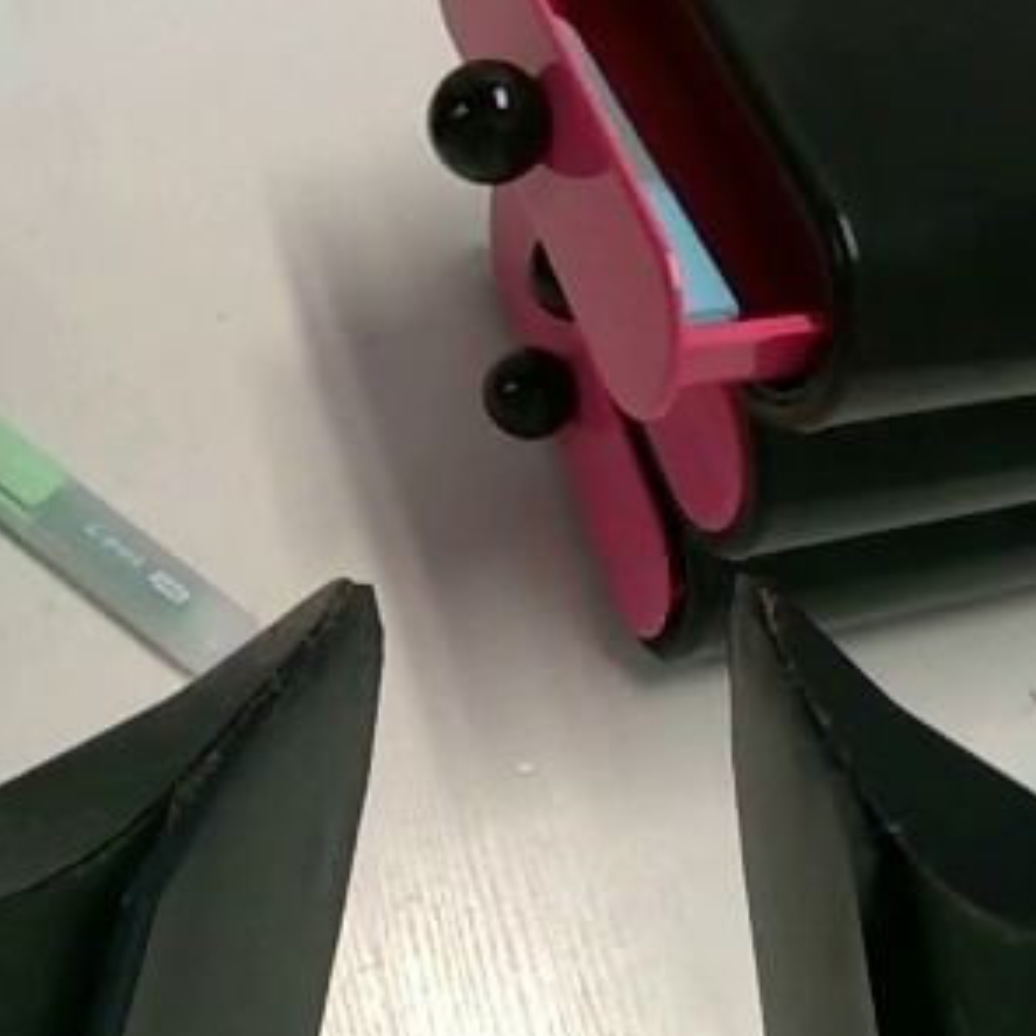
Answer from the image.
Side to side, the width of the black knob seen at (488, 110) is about 2.9 cm.
